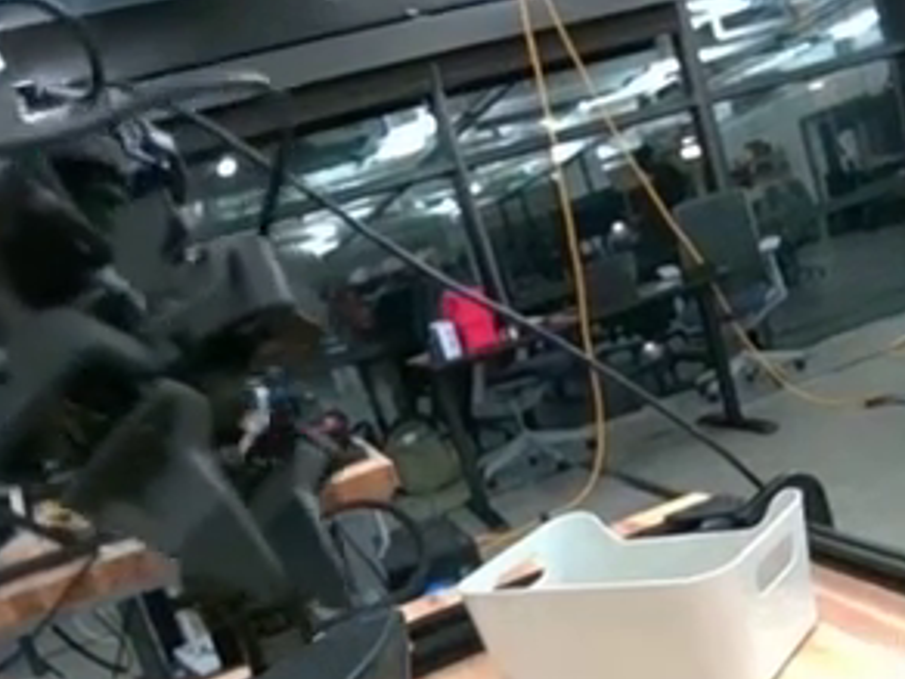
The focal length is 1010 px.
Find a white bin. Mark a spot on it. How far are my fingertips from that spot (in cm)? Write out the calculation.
Where the fingertips would meet: at (684, 659), depth: about 10.9 cm
White bin: at (658, 621), depth: about 54.8 cm
Forward = object depth - fingertip depth = 54.8 - 10.9 = 43.9 cm
Right of the fingertips: about 2.8 cm
Down from the fingertips: about 5.4 cm
Total distance = sqrt(forward^2 + right^2 + down^2) = sqrt(43.9^2 + 2.8^2 + 5.4^2) = 44.3 cm
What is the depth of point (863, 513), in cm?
331.7
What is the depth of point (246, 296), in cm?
39.7
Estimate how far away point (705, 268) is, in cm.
469.1
